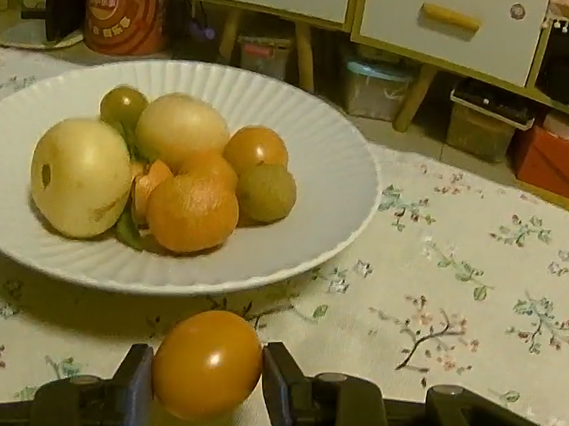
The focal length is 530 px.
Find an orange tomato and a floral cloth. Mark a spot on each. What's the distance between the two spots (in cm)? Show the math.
Orange tomato: at (209, 363), depth ≈ 13.5 cm
Floral cloth: at (473, 283), depth ≈ 25.0 cm
Difference in the image plane ≈ 13.9 cm
Depth difference = 25.0 − 13.5 = 11.5 cm
Total distance = √(difference in the image plane² + depth difference²) = √(13.9² + 11.5²) = 18.0 cm
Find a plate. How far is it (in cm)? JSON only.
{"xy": [331, 158], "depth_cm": 27.8}
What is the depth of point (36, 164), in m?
0.22
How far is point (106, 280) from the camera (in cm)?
18.1
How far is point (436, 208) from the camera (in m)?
0.30
